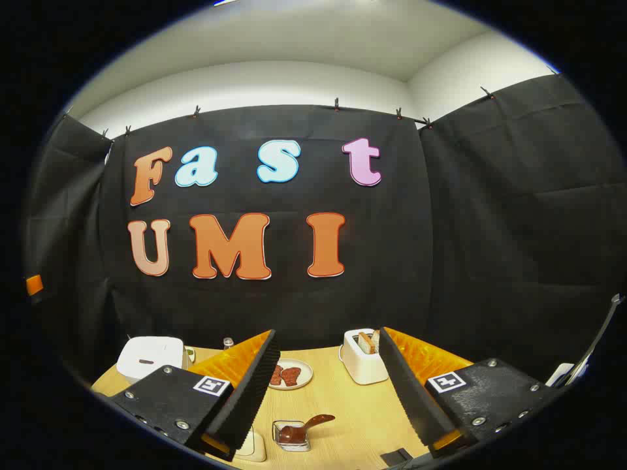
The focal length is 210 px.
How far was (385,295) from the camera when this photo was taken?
921 millimetres

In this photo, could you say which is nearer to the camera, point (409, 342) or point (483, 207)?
point (409, 342)

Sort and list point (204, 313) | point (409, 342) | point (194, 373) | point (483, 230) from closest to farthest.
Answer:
point (194, 373)
point (409, 342)
point (483, 230)
point (204, 313)

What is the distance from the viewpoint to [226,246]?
84.0cm

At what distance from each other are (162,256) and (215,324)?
1.486ft

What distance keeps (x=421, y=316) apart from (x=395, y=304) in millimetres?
209

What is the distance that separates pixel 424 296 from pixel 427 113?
4.490ft

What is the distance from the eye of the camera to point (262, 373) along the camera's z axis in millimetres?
94

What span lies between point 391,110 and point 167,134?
4.569 feet

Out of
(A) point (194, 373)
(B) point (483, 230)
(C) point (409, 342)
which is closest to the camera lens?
(A) point (194, 373)

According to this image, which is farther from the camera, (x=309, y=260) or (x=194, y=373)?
(x=309, y=260)

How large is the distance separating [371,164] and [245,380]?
103.7cm

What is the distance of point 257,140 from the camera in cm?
87.4

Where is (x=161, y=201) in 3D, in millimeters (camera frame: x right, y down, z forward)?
(-751, -192, 810)

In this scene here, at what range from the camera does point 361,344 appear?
0.561 m

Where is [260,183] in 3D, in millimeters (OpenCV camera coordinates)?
(-233, -259, 870)

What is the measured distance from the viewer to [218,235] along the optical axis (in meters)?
0.836

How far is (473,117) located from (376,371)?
50.75 inches

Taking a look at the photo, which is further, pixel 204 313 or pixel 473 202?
pixel 204 313

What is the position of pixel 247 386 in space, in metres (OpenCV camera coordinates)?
(-0.033, 0.081, 0.069)

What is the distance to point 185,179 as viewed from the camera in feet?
2.720

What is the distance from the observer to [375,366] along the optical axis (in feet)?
1.595

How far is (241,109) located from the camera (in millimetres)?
875
